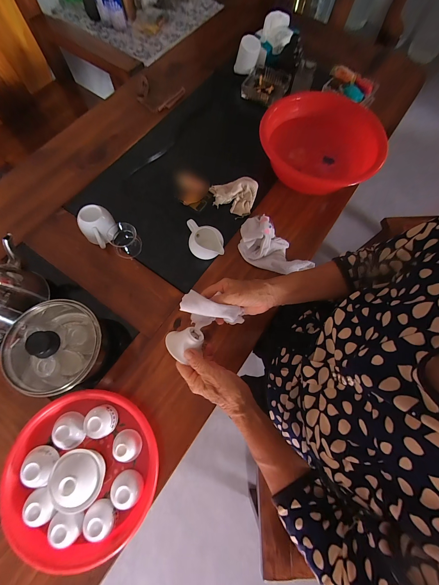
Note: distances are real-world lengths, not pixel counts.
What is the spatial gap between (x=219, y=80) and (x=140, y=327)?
79.7 centimetres

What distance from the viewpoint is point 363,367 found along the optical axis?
0.237 m

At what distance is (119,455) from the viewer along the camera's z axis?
415mm

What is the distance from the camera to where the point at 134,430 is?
453mm

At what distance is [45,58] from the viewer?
1.121 m

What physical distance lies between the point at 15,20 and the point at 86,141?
95.3 centimetres

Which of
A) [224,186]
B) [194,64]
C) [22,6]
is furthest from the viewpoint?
[22,6]

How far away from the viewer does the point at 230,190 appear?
60.8cm

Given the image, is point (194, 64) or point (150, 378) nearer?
point (150, 378)

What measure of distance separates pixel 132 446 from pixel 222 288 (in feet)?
1.072

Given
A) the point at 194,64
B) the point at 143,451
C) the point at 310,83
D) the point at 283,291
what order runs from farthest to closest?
the point at 194,64, the point at 310,83, the point at 143,451, the point at 283,291

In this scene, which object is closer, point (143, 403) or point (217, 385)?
point (217, 385)

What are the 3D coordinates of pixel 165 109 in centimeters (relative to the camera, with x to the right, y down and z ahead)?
(-16.1, -54.2, 70.7)

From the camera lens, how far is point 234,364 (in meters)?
0.512

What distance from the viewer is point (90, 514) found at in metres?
0.395

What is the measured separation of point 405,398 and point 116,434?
46.6cm

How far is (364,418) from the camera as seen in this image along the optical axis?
0.241 meters

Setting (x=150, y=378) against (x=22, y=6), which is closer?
(x=150, y=378)

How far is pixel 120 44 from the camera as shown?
3.328 feet

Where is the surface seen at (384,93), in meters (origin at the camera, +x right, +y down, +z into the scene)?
(0.493, -0.593, 0.712)

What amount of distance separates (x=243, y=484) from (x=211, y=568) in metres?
0.301

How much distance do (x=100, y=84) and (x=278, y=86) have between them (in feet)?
3.153

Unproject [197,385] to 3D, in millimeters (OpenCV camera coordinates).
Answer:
(-32, 132, 339)
